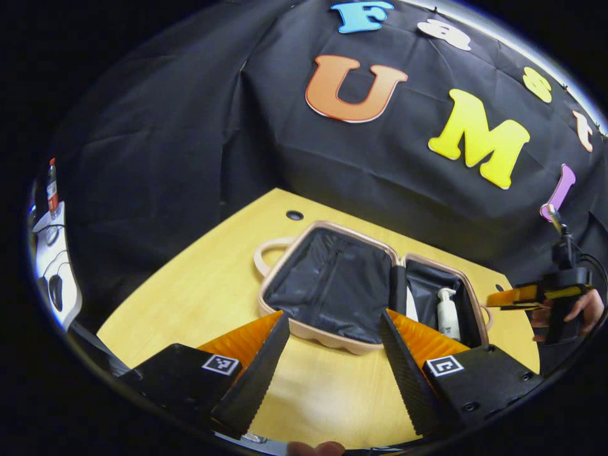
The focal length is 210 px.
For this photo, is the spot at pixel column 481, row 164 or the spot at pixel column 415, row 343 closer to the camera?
spot at pixel column 415, row 343
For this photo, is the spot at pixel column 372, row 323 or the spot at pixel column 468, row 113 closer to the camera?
spot at pixel column 372, row 323
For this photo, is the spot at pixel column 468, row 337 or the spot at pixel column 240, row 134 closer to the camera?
spot at pixel column 468, row 337
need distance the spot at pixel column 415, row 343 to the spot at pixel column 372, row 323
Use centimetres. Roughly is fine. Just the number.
23
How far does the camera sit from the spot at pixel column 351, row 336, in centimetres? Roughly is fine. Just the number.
26
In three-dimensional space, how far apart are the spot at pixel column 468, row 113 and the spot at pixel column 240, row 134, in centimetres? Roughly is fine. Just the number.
78
